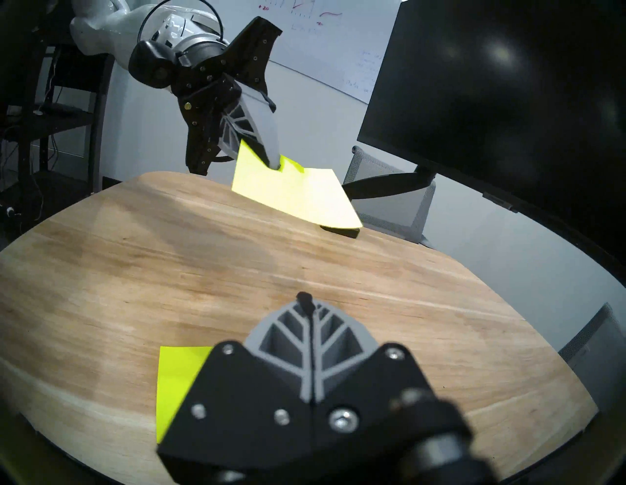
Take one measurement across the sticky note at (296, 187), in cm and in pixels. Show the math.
Physical size ≈ 7.5 cm
Edge pixels: (235, 168), (351, 205)
Size in pixels = √((351 - 235)² + (205 - 168)²) = 122 px
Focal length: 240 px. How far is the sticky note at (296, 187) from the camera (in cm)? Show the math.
Depth = focal length · physical size / size in pixels = 240 · 7.5 / 122 = 14.8 cm
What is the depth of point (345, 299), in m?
0.339
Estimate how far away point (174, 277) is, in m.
0.253
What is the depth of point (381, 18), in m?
1.380
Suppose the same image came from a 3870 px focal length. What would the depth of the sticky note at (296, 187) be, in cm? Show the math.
Depth = focal length · physical size / size in pixels = 3870 · 7.5 / 122 = 237.9 cm
